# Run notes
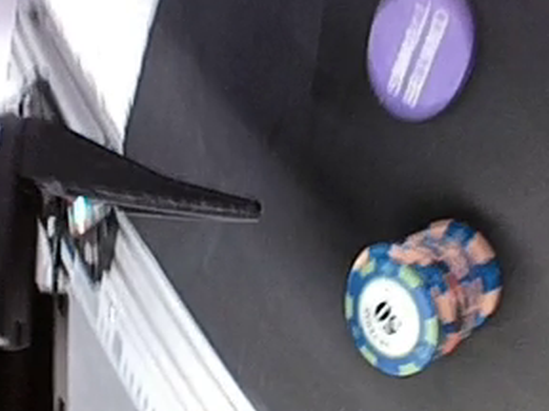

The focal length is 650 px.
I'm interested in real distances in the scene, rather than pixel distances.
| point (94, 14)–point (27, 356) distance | 12 inches. |
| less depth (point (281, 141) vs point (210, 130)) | Point (281, 141). |
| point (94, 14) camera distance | 18 inches. |
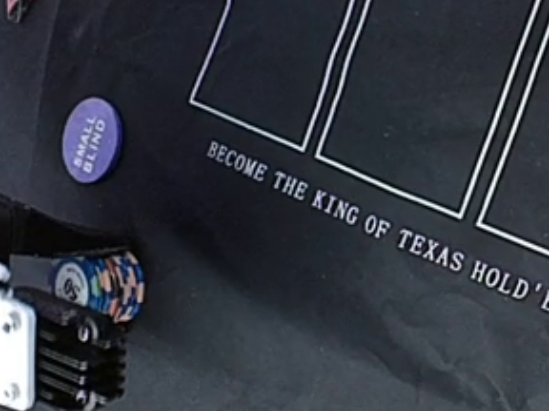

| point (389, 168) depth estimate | 10 inches. |
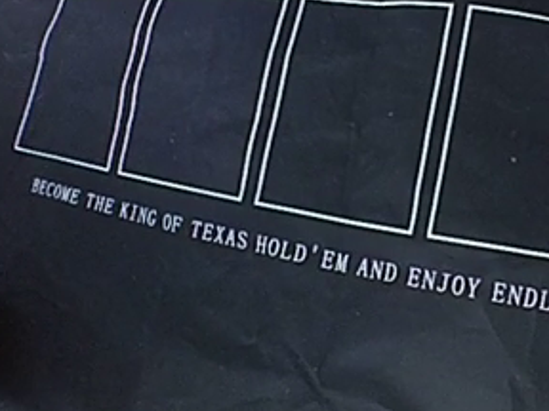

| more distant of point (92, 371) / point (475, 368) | Point (92, 371). |
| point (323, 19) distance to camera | 11 inches. |
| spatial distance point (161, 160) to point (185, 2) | 3 inches. |
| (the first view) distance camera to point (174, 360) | 16 inches. |
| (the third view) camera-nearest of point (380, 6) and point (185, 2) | Point (380, 6). |
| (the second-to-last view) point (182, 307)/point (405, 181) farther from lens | Point (182, 307). |
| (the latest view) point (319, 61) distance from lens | 11 inches. |
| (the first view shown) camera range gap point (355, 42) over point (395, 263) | 2 inches. |
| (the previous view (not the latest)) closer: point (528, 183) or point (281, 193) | Point (528, 183). |
